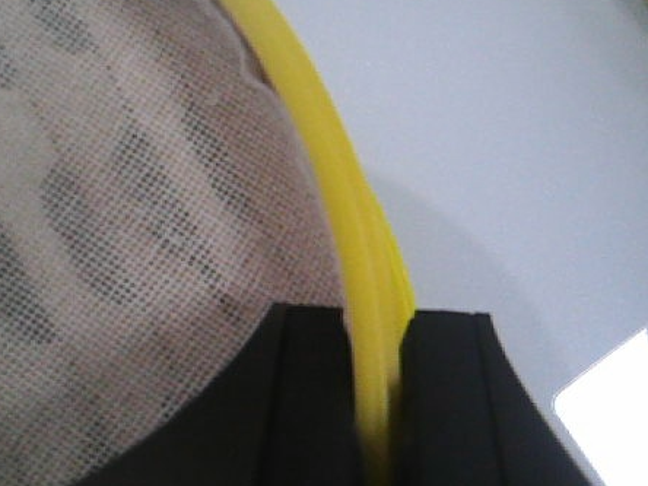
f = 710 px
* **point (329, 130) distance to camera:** 107 mm
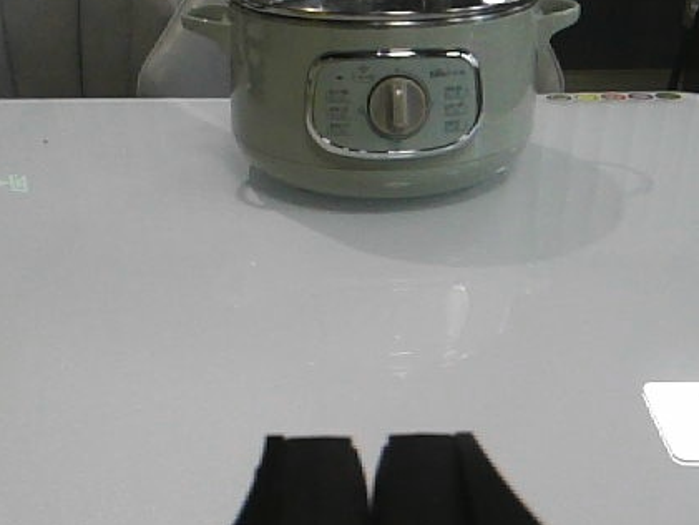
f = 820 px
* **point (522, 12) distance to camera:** 587 mm
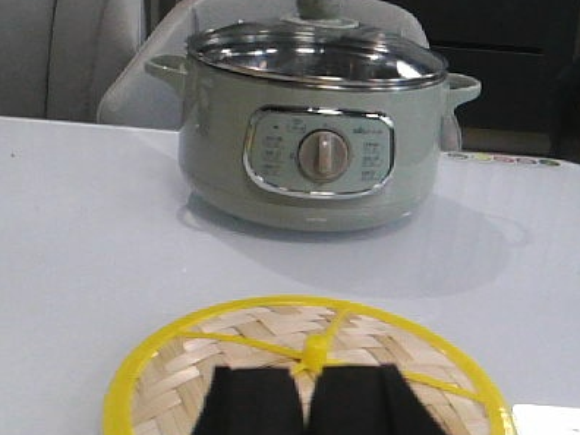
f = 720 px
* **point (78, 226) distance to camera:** 624 mm
